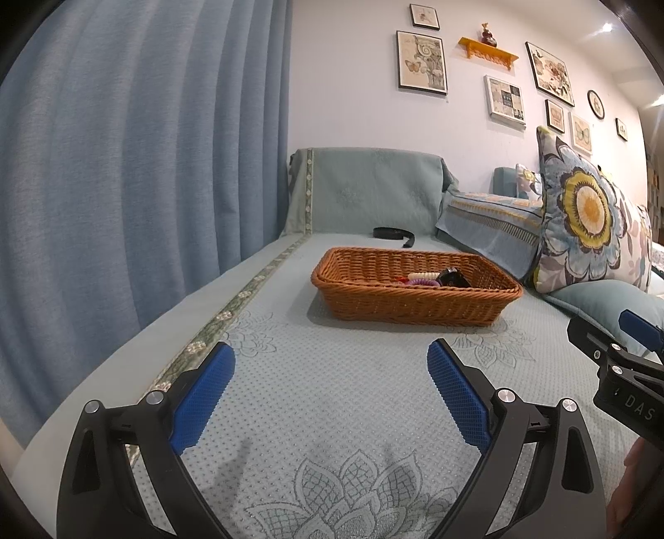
- So how far away from us is the spot at (502, 115) in this picture?
(a) 62.4 cm
(b) 110.8 cm
- (b) 110.8 cm
- Straight-line distance, the spot at (302, 370) to the spot at (502, 115)?
(a) 64.8 cm
(b) 107.8 cm
(c) 39.0 cm
(d) 179.2 cm
- (d) 179.2 cm
- I'd like the distance from the camera to the spot at (269, 400).
(a) 9.8 cm
(b) 20.0 cm
(c) 4.9 cm
(d) 2.4 cm
- (b) 20.0 cm
- Farther one, the spot at (234, 73) or the spot at (342, 376)?
(a) the spot at (342, 376)
(b) the spot at (234, 73)
- (b) the spot at (234, 73)
